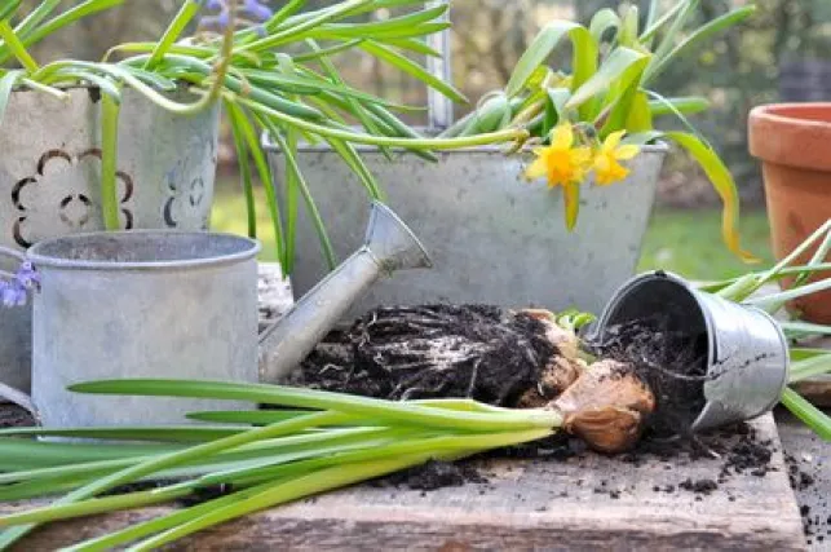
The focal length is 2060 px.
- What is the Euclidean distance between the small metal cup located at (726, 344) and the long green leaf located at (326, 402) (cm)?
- 20.9 centimeters.
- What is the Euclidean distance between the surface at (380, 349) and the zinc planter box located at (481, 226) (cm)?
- 17.7 centimeters.
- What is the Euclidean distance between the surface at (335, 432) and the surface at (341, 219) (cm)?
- 30.1 centimeters.
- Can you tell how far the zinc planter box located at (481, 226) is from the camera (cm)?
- 123.4 centimeters.
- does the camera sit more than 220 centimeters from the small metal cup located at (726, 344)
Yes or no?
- No.
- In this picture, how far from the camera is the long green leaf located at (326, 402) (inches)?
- 37.8 inches.
